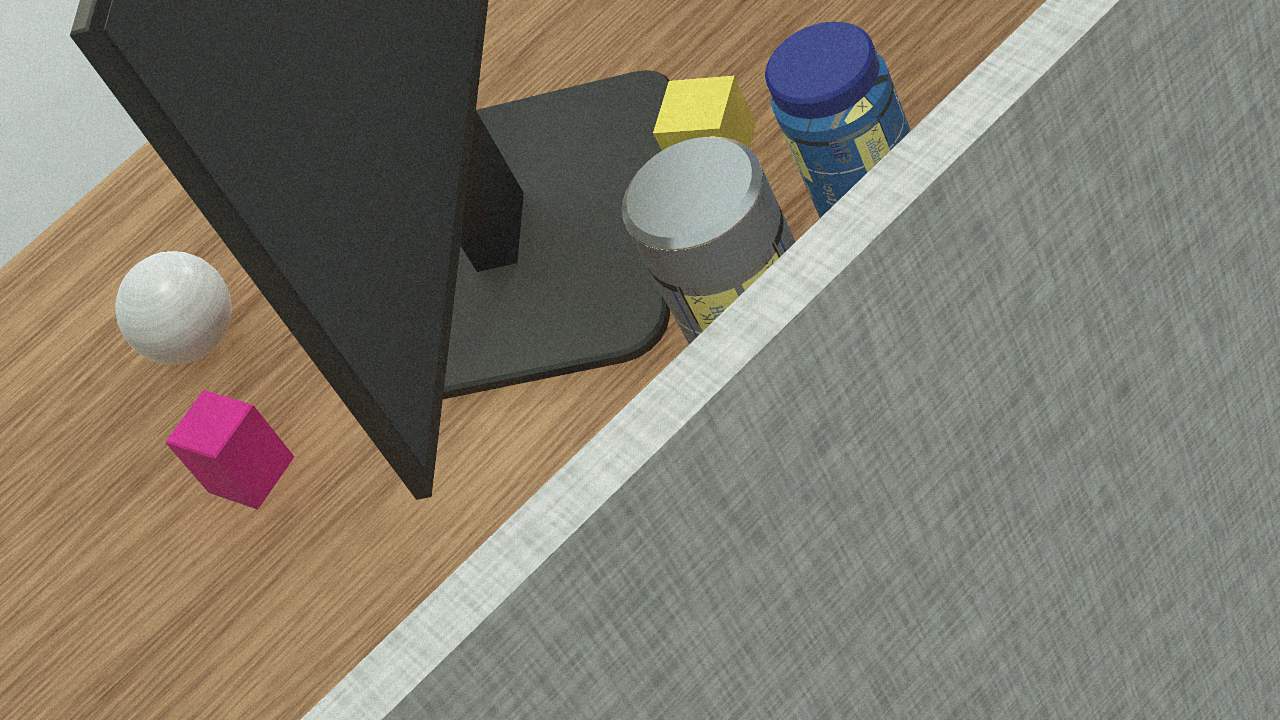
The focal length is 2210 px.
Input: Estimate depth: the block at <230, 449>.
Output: 1.193 m
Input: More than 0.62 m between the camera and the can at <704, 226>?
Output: yes
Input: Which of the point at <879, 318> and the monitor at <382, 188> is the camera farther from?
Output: the monitor at <382, 188>
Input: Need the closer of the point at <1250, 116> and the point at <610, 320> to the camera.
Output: the point at <1250, 116>
